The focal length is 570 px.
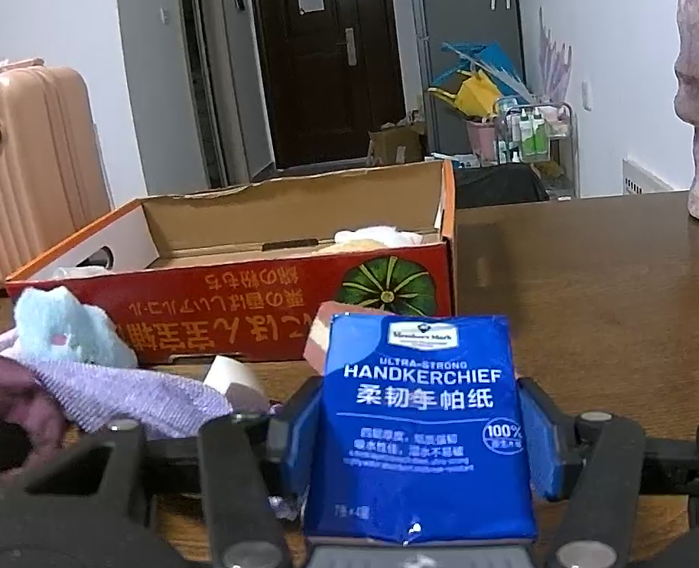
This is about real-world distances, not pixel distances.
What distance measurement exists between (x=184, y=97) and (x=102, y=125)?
0.732 metres

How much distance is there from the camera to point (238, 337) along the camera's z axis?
35.1cm

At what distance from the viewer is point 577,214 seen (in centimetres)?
52.6

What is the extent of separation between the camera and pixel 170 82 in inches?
120.62

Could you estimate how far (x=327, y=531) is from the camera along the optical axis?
0.359 feet

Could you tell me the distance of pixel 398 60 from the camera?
445.5cm

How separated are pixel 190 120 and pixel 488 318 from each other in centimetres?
351.4

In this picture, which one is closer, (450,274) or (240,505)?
(240,505)

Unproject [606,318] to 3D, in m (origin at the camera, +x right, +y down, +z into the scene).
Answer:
(0.162, 0.024, 0.337)

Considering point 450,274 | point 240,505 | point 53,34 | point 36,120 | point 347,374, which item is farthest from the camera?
point 53,34

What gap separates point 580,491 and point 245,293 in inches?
11.07

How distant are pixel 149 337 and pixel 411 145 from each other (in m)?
3.959

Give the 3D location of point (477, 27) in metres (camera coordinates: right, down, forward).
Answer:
(0.639, -1.329, 2.685)

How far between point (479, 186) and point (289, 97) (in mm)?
3818

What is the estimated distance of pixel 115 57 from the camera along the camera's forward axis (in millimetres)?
2513

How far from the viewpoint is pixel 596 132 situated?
1589 millimetres

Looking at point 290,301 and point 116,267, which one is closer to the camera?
point 290,301

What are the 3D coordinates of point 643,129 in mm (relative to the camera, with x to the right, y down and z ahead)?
(698, -369, 1199)

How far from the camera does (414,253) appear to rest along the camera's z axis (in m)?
0.309

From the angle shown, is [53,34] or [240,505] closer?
[240,505]

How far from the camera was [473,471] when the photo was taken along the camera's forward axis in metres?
0.116

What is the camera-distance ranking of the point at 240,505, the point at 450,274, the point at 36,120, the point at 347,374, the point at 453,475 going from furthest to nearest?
the point at 36,120 > the point at 450,274 > the point at 347,374 > the point at 453,475 > the point at 240,505
